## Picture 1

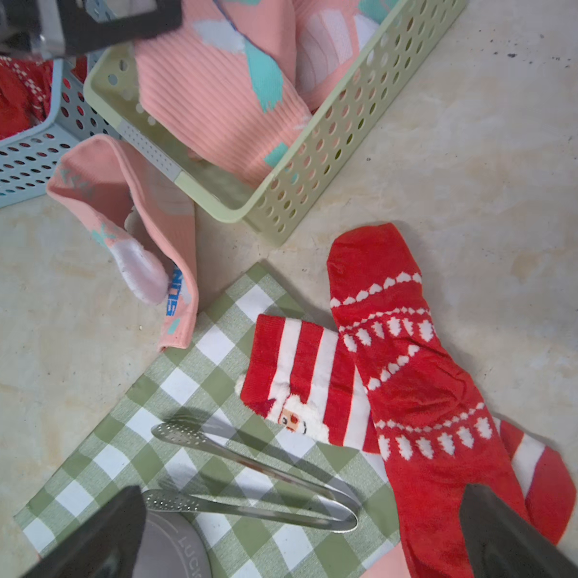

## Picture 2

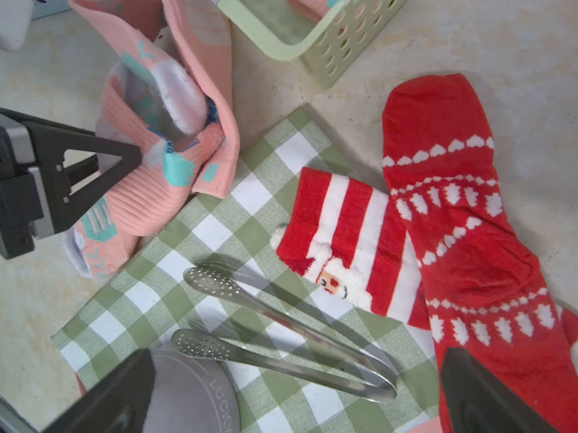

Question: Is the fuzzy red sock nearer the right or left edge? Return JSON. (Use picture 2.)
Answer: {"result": "right"}

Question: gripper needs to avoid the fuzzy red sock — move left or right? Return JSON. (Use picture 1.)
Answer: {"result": "left"}

